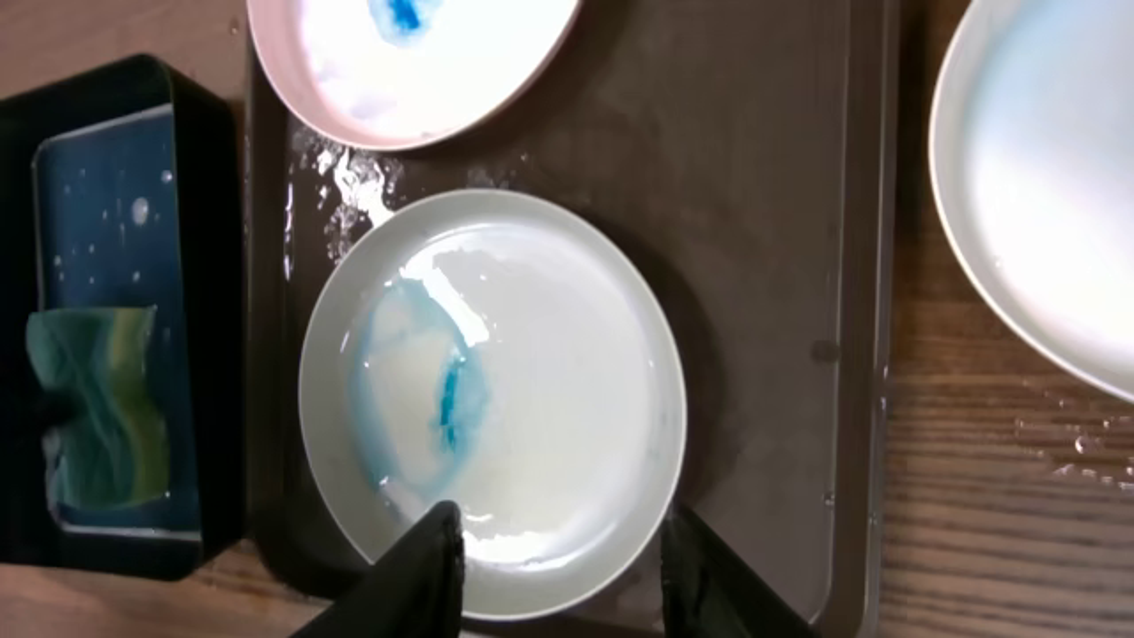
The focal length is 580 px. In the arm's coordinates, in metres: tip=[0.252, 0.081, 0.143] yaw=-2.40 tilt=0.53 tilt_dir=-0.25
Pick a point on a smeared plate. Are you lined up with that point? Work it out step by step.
Smeared plate: pixel (493, 387)
Spot straight below the gripper: (671, 407)
Error right in the image ≈ -0.083 m
Error up in the image ≈ 0.003 m
Image right, in the arm's axes = (cos(yaw), sin(yaw)) = (cos(-2.40), sin(-2.40)) = (-0.737, -0.675)
Image up, in the arm's axes = (-sin(yaw), cos(yaw)) = (0.675, -0.737)
Move = error right · image right + error up · image up = -0.083 · (-0.737, -0.675) + 0.003 · (0.675, -0.737) = (0.063, 0.054) m
New position = tip + move = (0.252, 0.081) + (0.063, 0.054) = (0.315, 0.135) m
Length of the move = √(0.063² + 0.054²) = 0.083 m
Lined up (within 0.02 m)? 0.083 ≥ 0.02, so no
